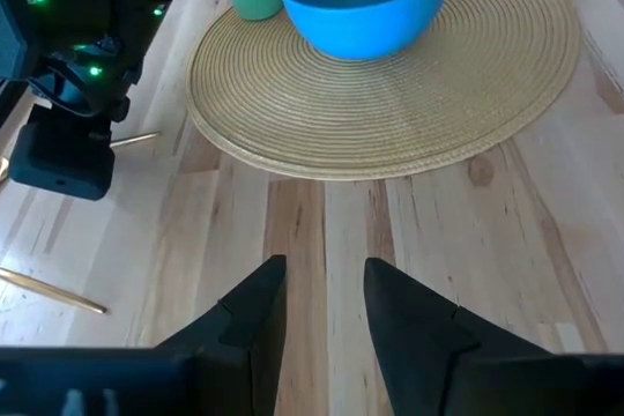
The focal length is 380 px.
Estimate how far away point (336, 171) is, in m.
0.284
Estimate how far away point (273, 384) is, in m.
0.083
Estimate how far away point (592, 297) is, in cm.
20.2
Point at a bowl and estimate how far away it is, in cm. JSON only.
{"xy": [356, 29], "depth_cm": 29.8}
